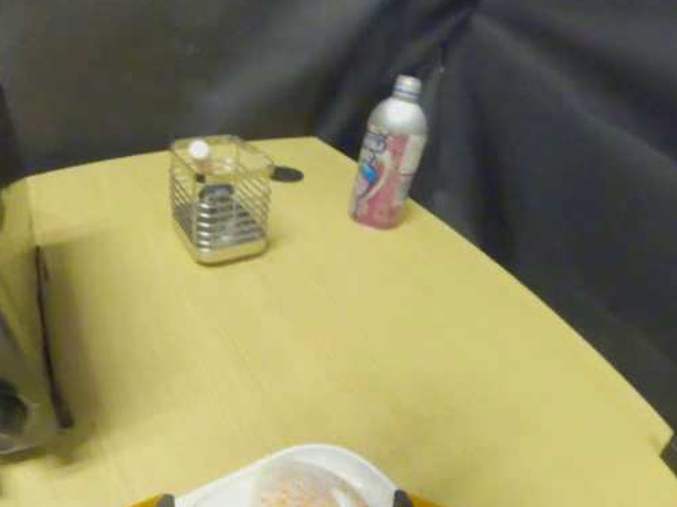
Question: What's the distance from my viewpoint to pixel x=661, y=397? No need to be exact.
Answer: 58 cm

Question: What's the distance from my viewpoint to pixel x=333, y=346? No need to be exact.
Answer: 33 cm

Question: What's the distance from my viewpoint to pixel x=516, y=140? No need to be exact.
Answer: 81 cm

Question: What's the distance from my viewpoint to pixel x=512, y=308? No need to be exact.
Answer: 43 cm

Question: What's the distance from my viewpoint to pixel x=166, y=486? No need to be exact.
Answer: 20 cm

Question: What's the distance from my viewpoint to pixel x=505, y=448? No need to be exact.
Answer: 27 cm

